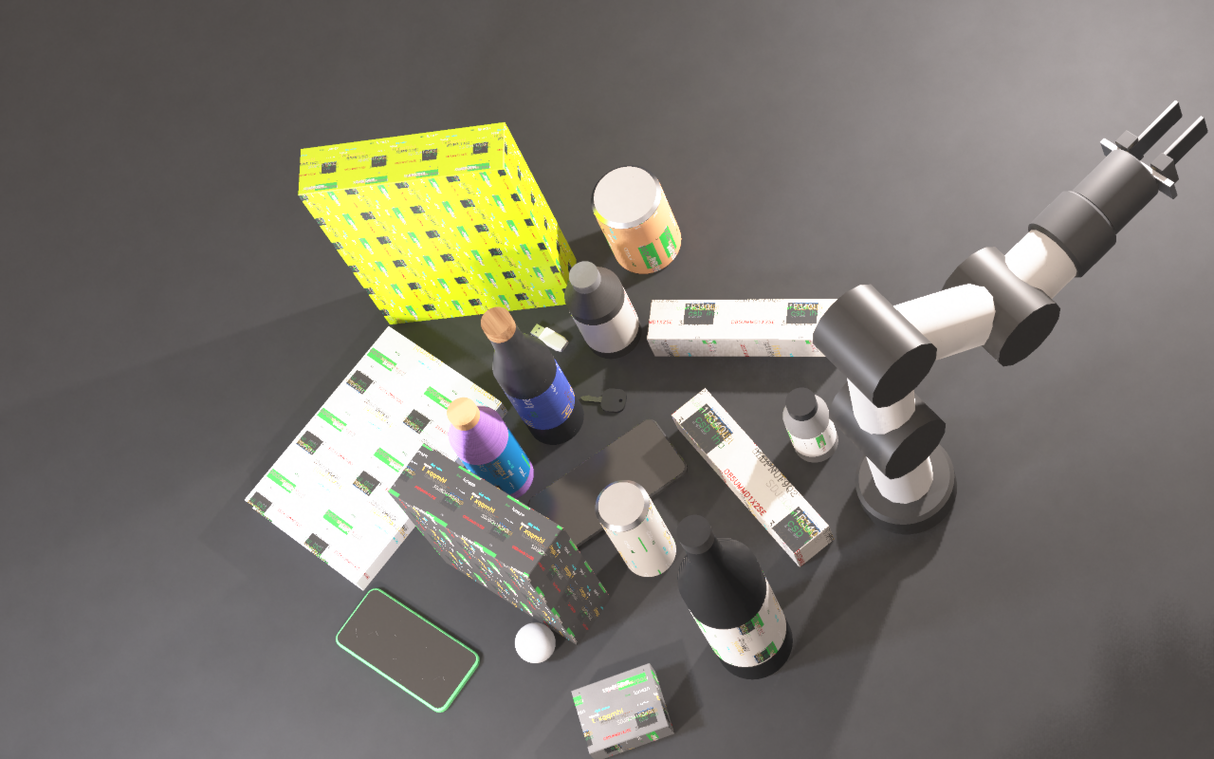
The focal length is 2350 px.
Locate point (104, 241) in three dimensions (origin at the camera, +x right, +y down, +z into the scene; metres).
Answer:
(-0.570, -0.157, 2.662)

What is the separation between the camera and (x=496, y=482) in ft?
7.749

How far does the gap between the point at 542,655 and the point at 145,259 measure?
69.8cm

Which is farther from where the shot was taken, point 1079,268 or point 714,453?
point 714,453

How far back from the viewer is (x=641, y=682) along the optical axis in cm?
226.2

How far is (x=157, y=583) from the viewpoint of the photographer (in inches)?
96.89

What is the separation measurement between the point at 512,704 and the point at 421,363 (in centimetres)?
38.6

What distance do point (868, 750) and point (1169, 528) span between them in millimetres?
357

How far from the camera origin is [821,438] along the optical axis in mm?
2302

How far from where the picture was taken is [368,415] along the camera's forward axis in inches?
96.85

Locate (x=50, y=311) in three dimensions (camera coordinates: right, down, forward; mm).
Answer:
(-626, -76, 2638)

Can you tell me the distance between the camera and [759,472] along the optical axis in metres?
2.315

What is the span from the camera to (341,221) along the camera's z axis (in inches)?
91.43

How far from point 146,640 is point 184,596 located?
0.060 metres

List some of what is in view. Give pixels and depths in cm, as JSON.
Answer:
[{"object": "ball", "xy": [535, 642], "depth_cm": 229.3}, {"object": "book", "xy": [364, 456], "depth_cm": 244.0}]

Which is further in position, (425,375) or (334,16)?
(334,16)

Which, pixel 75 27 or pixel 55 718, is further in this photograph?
pixel 75 27

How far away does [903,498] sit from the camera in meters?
2.257
